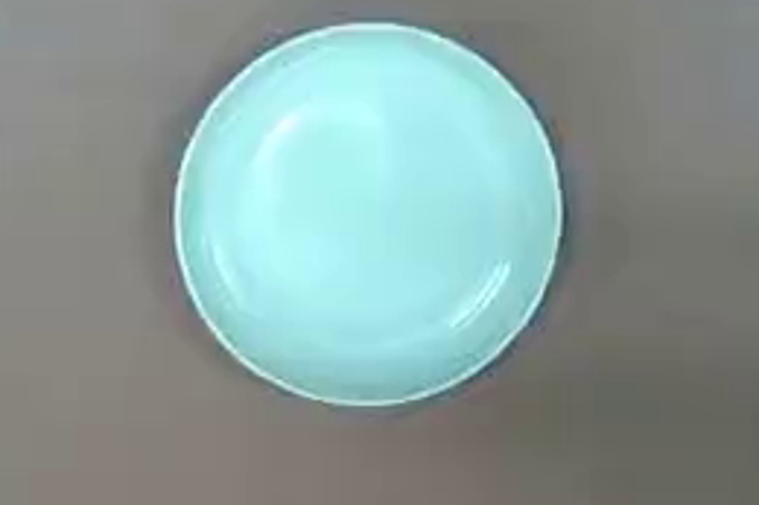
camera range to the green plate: 608 millimeters
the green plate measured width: 205 millimeters
